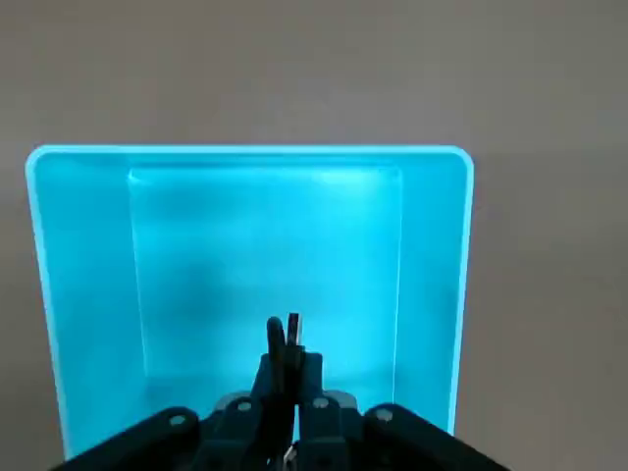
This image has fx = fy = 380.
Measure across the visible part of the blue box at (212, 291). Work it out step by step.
Physical size: about 24.0 cm
Edges: (44, 302), (465, 275)
Apparent size = sqrt((465 - 44)^2 + (302 - 275)^2) = 422 px
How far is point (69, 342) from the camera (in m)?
0.23
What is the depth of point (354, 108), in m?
0.29
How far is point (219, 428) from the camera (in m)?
0.10
